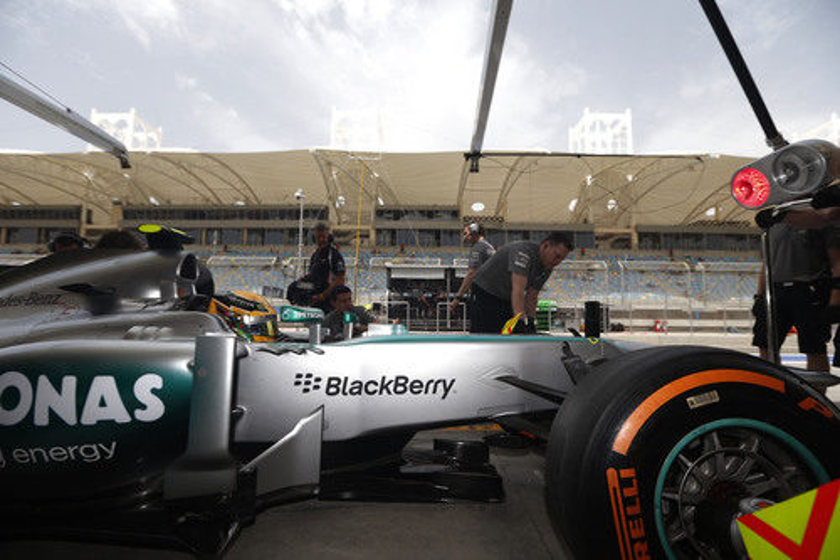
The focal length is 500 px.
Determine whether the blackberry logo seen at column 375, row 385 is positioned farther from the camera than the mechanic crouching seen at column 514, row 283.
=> No.
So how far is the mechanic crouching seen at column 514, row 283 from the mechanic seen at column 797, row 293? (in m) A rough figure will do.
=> The mechanic crouching seen at column 514, row 283 and the mechanic seen at column 797, row 293 are 1.6 metres apart.
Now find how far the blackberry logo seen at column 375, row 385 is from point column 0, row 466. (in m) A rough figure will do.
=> A straight line from point column 0, row 466 to the blackberry logo seen at column 375, row 385 would be 1.0 metres long.
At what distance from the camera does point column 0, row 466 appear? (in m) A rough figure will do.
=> Relative to the camera, point column 0, row 466 sits at a depth of 1.3 metres.
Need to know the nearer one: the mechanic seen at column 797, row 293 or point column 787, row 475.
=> Weighing the mechanic seen at column 797, row 293 against point column 787, row 475 for camera distance, the nearer is point column 787, row 475.
